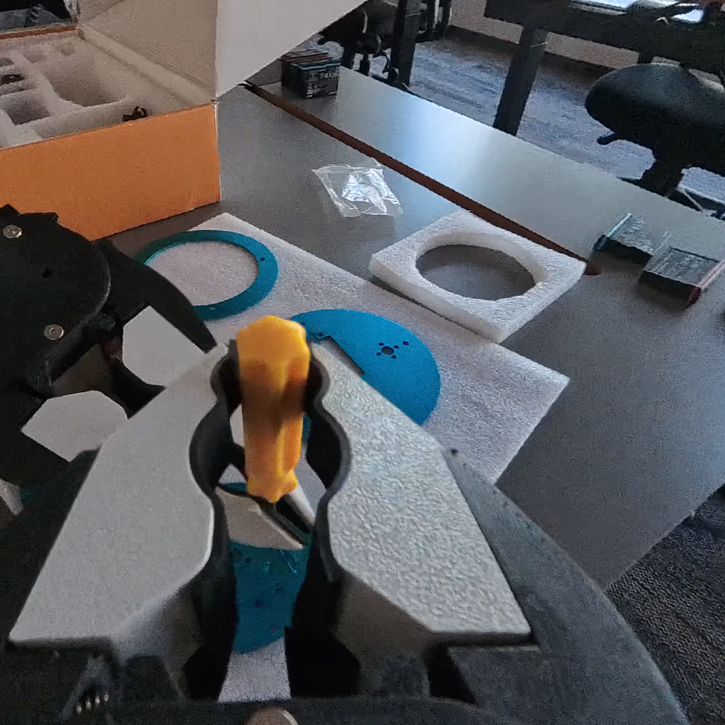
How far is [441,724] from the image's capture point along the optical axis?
5.1 cm

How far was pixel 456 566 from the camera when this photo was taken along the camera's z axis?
2.92 inches

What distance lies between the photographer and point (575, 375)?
13.55 inches

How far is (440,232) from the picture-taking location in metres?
0.434

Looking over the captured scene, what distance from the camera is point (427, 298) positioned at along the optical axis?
1.233 feet

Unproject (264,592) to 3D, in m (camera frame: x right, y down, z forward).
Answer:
(-0.044, 0.101, 0.208)

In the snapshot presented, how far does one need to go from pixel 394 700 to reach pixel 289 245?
1.293ft

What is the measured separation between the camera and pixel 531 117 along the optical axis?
2.745 m

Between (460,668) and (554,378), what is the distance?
0.959 ft

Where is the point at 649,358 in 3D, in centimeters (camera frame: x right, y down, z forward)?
(18.1, -0.1, 36.4)

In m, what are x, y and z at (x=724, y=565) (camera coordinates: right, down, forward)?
(0.670, 0.392, 1.060)

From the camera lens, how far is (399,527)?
79 mm

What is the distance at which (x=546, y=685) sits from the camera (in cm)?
6.1

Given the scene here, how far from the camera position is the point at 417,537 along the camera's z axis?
0.256ft
